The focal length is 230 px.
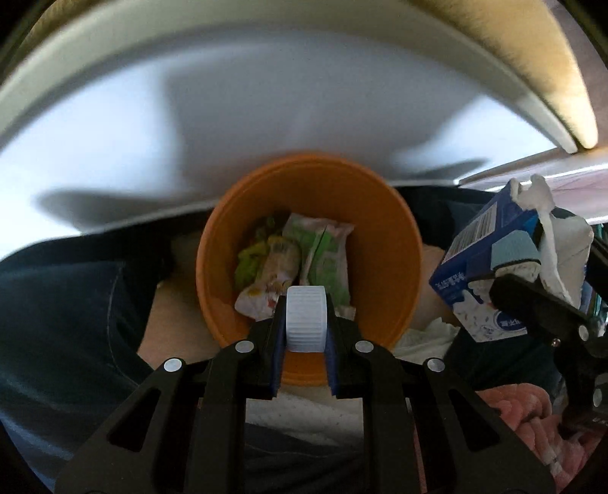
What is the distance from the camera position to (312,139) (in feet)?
0.727

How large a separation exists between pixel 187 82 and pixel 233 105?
4.3 cm

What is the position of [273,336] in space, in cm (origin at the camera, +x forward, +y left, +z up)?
(8.5, 1.2, -3.5)

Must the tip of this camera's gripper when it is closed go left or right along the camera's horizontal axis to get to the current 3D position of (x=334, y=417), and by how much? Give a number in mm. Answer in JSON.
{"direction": "right", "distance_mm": 30}

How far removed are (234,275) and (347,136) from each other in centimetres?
24.6

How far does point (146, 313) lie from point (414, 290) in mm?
350

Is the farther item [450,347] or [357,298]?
[357,298]

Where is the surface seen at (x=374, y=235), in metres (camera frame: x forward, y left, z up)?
(0.314, -0.095, 0.016)

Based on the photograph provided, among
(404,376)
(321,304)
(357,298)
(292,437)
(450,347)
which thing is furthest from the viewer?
(357,298)

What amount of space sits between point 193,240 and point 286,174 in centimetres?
27.8

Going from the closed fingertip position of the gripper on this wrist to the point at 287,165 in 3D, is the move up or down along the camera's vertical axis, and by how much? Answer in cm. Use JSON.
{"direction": "up", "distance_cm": 11.5}

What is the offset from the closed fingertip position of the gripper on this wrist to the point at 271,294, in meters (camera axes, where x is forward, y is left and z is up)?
(0.171, 0.044, -0.028)

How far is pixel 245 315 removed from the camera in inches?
11.08

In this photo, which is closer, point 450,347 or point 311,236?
point 450,347

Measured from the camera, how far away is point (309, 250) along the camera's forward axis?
335 mm

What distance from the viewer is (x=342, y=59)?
10.7cm

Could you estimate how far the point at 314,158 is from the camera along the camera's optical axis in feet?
0.732

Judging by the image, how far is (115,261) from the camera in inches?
9.16

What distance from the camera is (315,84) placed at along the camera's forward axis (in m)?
0.132

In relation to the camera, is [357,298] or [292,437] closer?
[292,437]

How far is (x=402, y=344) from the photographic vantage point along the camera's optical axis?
0.906ft

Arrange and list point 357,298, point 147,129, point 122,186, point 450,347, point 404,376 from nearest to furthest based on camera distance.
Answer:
point 404,376 → point 147,129 → point 122,186 → point 450,347 → point 357,298

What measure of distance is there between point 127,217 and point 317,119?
0.332 metres

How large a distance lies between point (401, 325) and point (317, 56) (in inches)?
10.39

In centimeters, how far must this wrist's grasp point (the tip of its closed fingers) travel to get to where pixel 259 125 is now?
14.9

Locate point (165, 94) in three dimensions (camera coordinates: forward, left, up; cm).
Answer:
(10.3, 8.7, 9.5)

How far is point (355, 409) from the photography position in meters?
0.199
